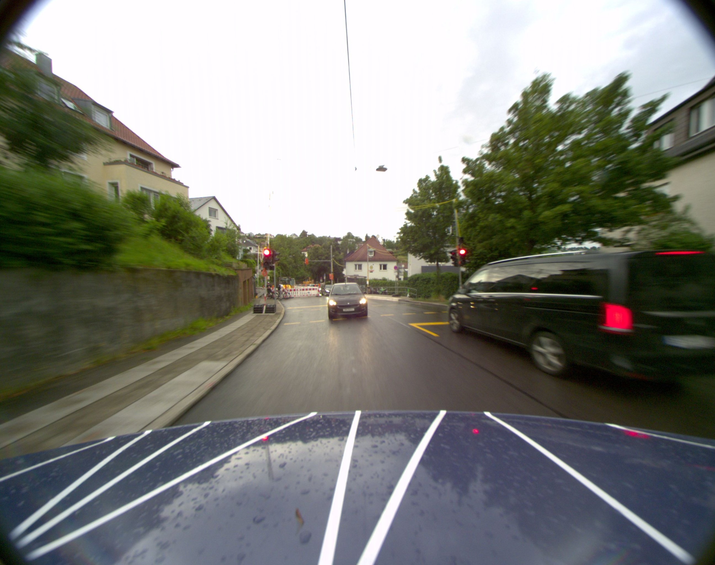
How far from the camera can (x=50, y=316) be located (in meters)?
3.87

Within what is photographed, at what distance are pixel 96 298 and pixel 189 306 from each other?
3.23 meters

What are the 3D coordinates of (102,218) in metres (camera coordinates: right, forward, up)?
(-4.33, 4.24, 1.13)

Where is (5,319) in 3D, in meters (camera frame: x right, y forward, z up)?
(-4.71, 3.34, -0.46)

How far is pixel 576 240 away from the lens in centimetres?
958

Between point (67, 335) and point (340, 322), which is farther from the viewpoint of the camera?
point (340, 322)

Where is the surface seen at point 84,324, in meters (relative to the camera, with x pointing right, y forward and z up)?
(-4.81, 4.41, -0.69)

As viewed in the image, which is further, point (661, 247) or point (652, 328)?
point (661, 247)

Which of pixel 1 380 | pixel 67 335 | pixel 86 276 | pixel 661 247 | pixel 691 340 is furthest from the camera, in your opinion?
pixel 661 247

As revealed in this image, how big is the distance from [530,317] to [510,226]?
6.87m

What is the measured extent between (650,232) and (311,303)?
1809 centimetres

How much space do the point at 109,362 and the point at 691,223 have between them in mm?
17361

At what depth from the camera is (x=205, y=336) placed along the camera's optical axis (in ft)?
24.8

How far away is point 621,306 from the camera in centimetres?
284

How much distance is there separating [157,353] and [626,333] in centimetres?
827

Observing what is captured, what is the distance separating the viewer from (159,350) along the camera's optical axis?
6086 mm

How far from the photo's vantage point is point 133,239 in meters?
4.95

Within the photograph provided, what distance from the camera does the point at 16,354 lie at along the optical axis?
342 centimetres

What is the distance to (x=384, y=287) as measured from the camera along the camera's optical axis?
32.9 meters

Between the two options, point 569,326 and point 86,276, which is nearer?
point 569,326

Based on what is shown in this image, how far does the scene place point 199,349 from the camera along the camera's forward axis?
6122mm

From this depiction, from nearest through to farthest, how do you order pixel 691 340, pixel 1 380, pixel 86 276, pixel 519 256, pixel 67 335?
pixel 691 340 → pixel 1 380 → pixel 67 335 → pixel 86 276 → pixel 519 256

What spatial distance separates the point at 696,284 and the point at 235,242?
24.7 metres
